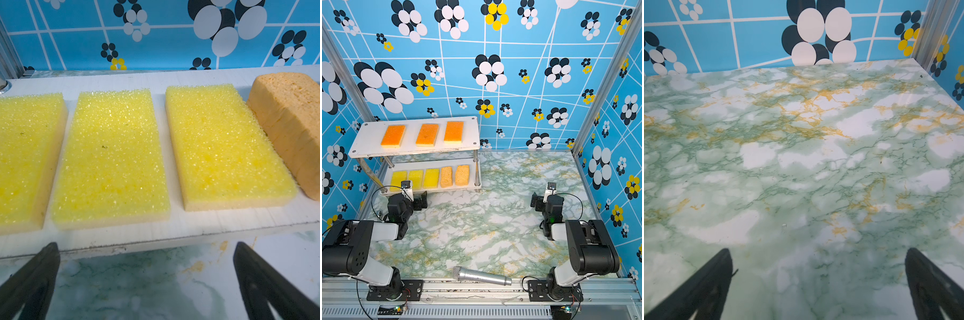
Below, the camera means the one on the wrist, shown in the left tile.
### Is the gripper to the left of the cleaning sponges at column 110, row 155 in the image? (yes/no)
No.

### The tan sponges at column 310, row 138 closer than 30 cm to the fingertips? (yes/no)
Yes.

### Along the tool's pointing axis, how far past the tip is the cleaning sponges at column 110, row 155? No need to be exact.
0.05 m.

